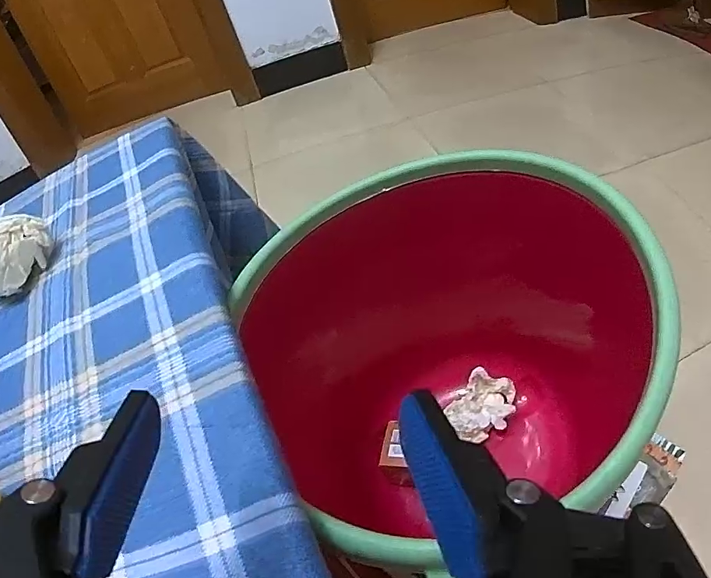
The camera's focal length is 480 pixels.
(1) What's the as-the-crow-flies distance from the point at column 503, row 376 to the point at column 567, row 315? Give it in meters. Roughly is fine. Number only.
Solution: 0.12
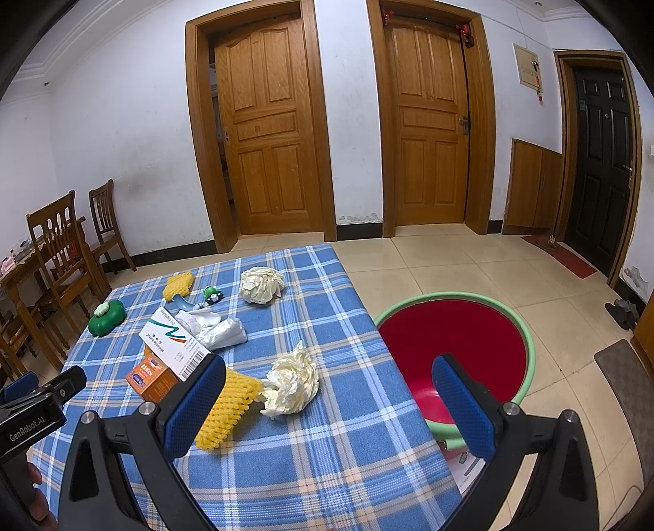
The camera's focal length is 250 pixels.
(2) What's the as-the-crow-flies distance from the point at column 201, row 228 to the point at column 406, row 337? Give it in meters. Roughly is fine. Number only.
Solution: 1.90
